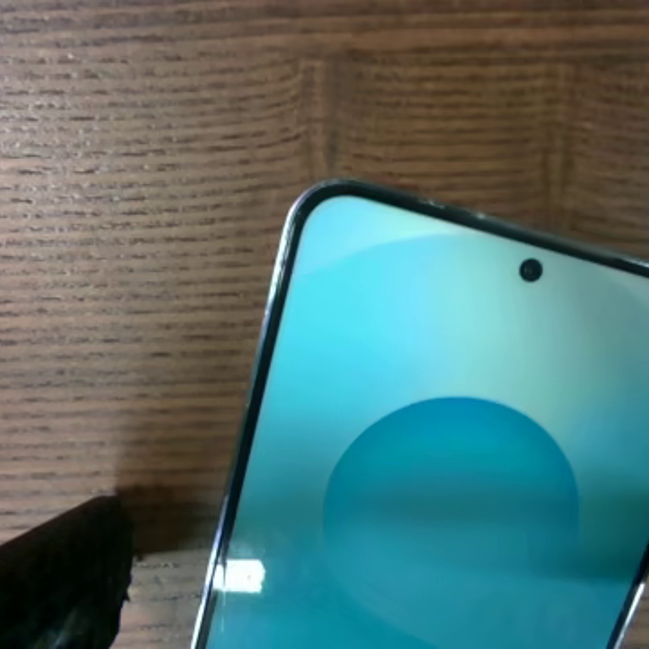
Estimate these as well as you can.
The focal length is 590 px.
1. How far off is the phone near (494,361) from the hand's fingertips? I need it in mm.
About 32 millimetres.
